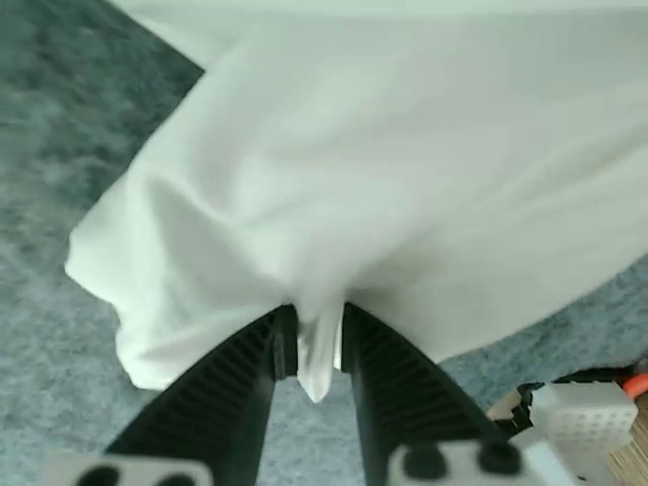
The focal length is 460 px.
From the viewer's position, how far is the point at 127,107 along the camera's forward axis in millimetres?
96

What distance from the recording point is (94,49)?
8.8 centimetres

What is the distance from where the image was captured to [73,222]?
0.110 meters

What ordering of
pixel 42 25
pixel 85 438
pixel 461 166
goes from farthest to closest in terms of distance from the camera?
pixel 85 438 → pixel 461 166 → pixel 42 25

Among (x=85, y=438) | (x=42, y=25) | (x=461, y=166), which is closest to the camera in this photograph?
(x=42, y=25)

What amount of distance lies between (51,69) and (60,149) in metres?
0.017

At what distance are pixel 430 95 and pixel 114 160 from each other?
0.073 metres

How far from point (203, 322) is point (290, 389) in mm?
52

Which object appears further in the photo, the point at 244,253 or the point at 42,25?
the point at 244,253

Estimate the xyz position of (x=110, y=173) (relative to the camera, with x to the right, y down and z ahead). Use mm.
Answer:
(-46, -15, 103)

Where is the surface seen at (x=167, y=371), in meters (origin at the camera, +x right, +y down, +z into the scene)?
(-0.042, 0.037, 0.130)

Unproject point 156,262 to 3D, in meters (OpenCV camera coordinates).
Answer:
(-0.039, 0.006, 0.112)

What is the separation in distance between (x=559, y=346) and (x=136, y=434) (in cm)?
18.3

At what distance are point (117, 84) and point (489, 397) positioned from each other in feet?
0.654

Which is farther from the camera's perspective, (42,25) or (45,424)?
(45,424)

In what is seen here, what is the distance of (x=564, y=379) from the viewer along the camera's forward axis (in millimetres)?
221

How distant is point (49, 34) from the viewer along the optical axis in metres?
0.084

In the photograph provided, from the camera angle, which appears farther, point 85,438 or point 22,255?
point 85,438

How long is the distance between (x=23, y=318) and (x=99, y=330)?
1.9 centimetres

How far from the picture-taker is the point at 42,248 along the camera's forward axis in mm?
112

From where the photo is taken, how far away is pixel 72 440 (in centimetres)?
16.5

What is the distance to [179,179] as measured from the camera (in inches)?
4.03

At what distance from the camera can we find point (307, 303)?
133 mm
